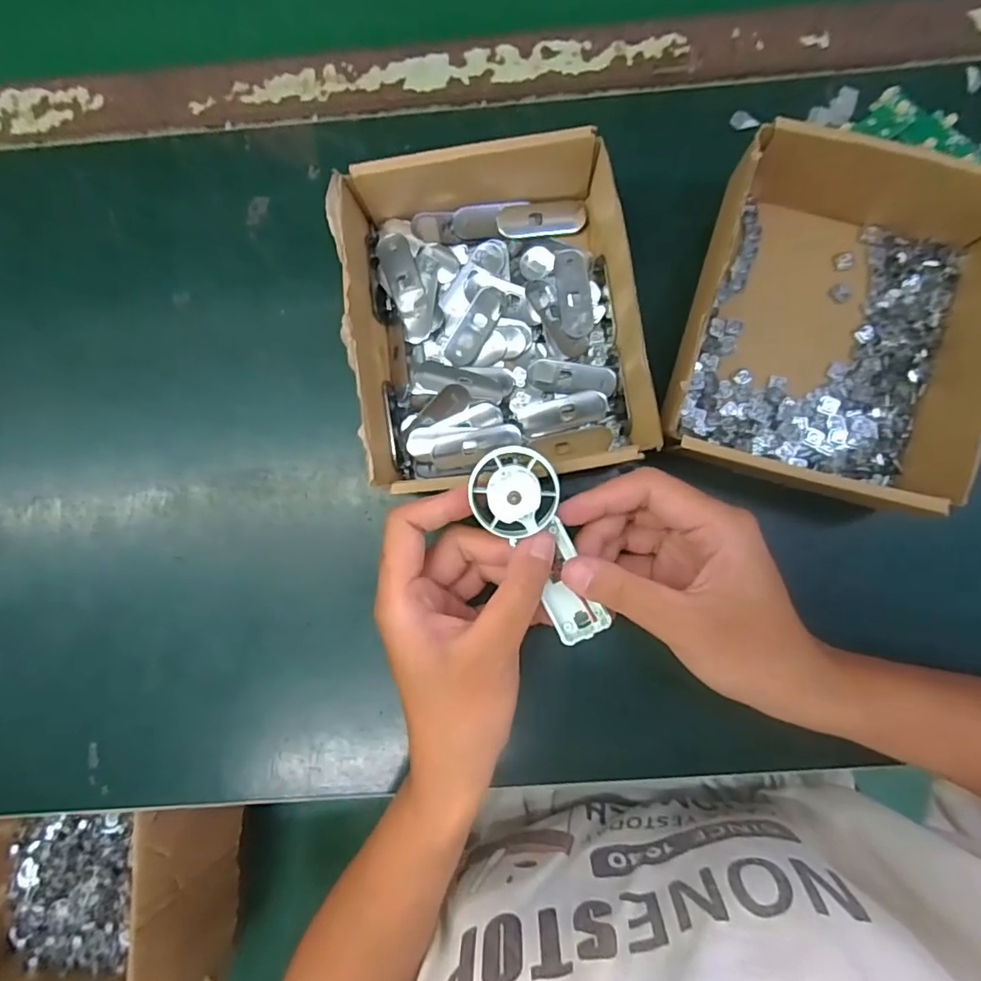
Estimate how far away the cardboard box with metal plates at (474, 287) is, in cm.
29.8
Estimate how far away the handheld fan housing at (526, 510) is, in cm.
24.6
